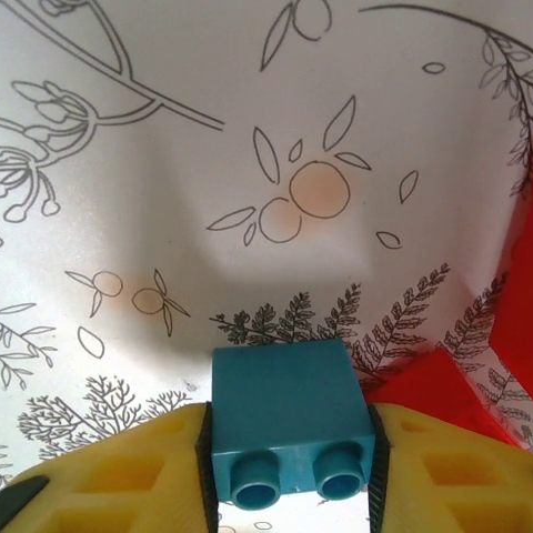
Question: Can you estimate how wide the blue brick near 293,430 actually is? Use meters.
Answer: 0.030

